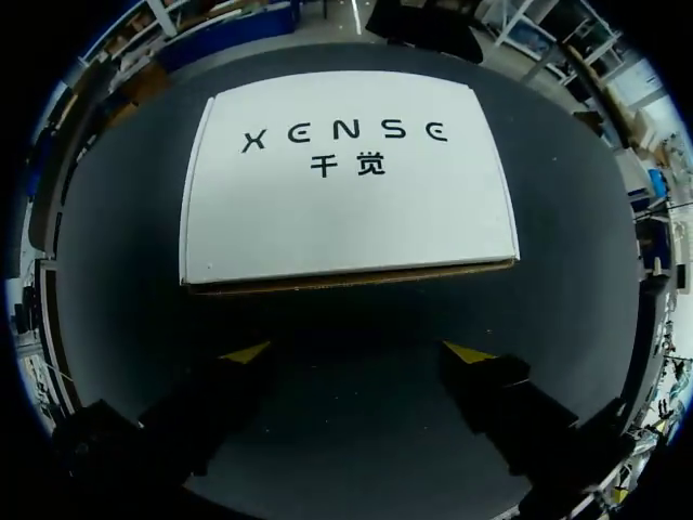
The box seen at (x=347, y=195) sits 11.9cm from the camera.
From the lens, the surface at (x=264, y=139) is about 11.7cm away.
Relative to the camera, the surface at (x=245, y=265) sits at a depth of 11.3cm.
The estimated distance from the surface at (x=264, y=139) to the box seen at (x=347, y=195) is 6.6cm.
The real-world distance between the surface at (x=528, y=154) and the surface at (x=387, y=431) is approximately 30.3cm.
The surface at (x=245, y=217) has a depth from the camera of 11.4cm.
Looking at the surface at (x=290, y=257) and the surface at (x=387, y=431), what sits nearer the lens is the surface at (x=290, y=257).
